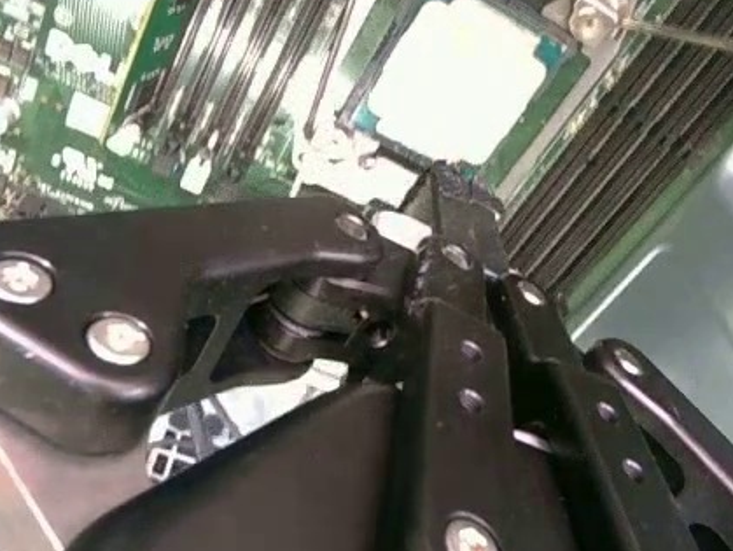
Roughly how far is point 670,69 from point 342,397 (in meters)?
0.173

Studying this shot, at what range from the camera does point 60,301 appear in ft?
0.233

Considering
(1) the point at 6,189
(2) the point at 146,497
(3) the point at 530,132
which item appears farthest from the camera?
(1) the point at 6,189

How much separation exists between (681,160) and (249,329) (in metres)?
0.170

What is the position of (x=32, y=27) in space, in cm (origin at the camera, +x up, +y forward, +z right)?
(7.4, 20.7, -9.9)

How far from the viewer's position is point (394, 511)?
6.7 cm

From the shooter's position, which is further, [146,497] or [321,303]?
[321,303]

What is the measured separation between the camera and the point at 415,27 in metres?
0.193

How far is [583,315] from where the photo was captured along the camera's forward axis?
26.0 cm

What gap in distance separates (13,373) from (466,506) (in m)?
0.044

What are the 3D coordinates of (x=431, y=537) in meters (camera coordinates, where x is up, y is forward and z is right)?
(-0.023, 0.061, 0.006)

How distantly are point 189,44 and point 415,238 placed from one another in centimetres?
11.1

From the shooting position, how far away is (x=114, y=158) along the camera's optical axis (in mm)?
233

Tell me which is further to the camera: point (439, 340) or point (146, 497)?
point (439, 340)

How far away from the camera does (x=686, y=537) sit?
7.7 centimetres

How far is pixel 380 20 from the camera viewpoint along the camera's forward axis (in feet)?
0.653

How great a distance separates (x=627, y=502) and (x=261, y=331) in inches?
2.30

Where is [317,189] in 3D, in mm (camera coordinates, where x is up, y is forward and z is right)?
(29, 235, -16)

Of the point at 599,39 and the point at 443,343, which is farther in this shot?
the point at 599,39

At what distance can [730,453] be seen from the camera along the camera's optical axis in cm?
10.4

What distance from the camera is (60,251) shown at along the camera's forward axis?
0.253ft

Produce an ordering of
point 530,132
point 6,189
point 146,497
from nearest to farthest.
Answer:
1. point 146,497
2. point 530,132
3. point 6,189
